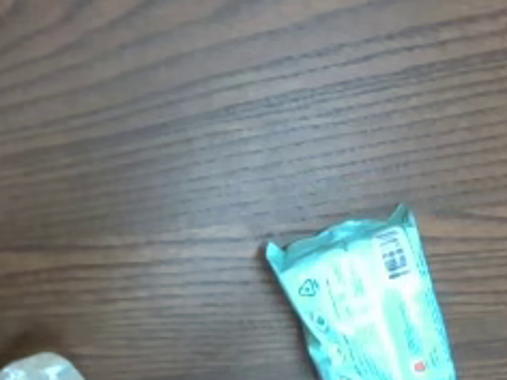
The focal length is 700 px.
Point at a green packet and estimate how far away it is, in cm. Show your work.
Location: (353, 271)
Edge pixels: (316, 367), (444, 322)
Span in the image = √((444 - 316)² + (367 - 322)²) = 136 px
Real span ≈ 7.0 cm
Distance = focal length × real span / span in the image = 700 × 7.0 / 136 = 36.0 cm
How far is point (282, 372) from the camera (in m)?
0.365
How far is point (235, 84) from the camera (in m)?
0.356
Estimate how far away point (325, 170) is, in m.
0.367
